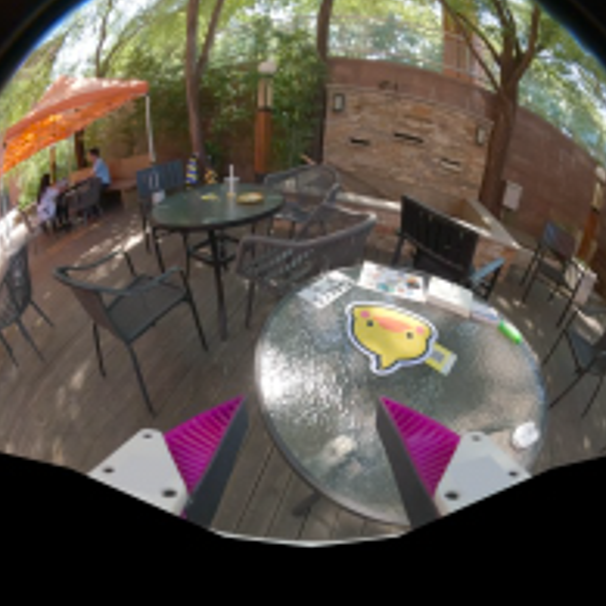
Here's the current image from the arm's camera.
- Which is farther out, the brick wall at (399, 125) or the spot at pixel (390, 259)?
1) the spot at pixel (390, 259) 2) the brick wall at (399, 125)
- 2
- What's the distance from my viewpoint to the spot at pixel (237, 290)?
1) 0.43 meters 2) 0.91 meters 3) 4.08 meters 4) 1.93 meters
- 4
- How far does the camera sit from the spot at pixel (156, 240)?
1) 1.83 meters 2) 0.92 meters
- 1
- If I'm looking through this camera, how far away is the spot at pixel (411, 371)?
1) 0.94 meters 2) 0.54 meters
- 2
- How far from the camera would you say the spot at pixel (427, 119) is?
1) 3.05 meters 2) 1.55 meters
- 1
